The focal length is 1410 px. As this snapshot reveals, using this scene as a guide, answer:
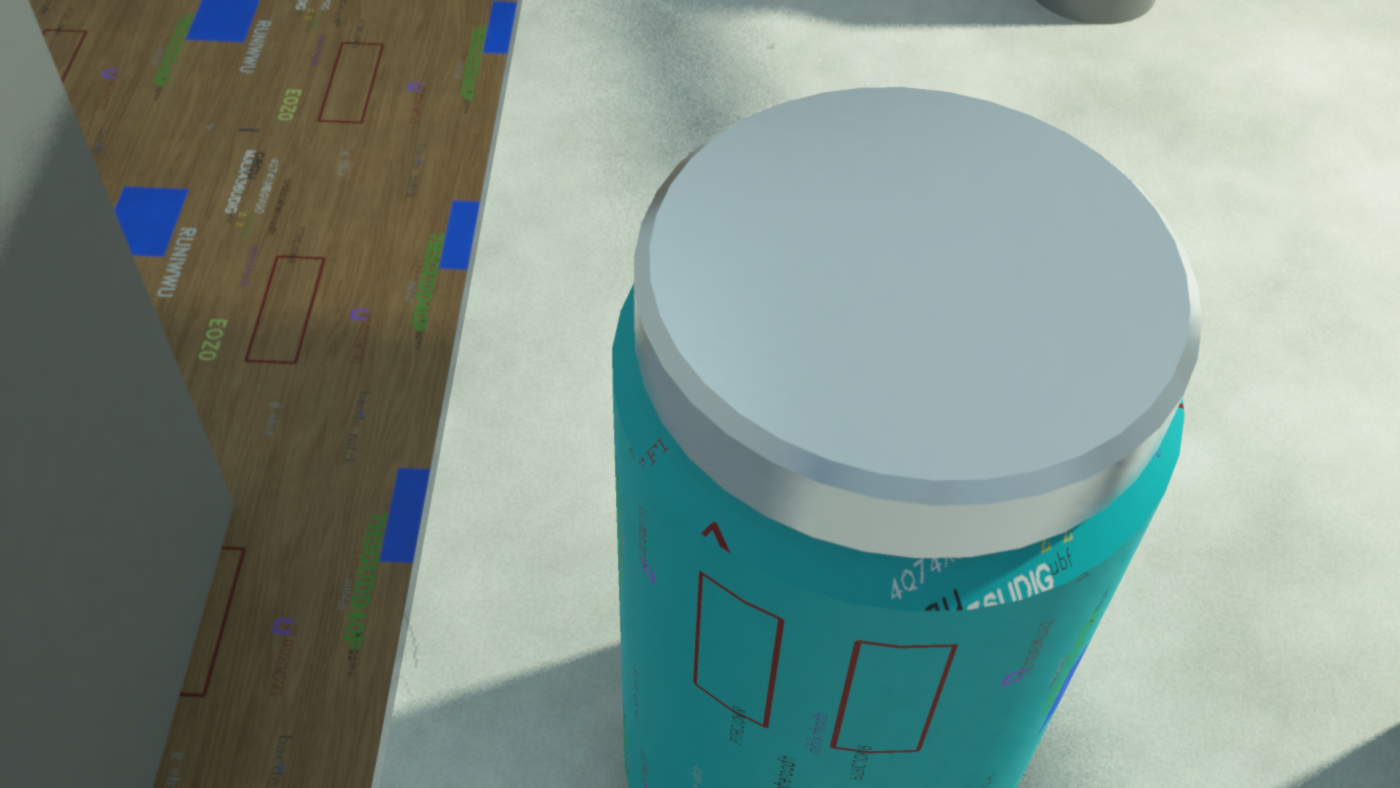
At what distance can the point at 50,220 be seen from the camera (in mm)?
807

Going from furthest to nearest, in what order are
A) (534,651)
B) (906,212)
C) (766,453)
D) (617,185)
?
(617,185) > (534,651) > (906,212) > (766,453)

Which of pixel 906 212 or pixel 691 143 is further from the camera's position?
pixel 691 143

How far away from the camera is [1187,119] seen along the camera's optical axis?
425 millimetres

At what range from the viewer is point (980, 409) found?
163 mm

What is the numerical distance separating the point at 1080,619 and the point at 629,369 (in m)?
0.068

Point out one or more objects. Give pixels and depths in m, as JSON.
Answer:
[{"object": "jar", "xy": [884, 440], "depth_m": 0.159}]

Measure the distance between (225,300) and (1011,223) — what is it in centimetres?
120.7

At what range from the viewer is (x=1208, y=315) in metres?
0.375

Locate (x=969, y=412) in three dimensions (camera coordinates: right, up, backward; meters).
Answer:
(0.031, -0.002, -0.162)

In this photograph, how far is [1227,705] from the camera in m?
0.304

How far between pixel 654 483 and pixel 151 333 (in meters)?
0.867

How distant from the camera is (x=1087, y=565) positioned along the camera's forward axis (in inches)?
6.81

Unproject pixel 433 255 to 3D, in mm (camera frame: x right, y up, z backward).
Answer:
(-252, 131, -1332)

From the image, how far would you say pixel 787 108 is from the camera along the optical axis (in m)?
0.195

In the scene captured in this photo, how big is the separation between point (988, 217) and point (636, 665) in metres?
0.094

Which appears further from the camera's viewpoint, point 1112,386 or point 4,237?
point 4,237

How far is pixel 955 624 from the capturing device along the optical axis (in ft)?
0.563
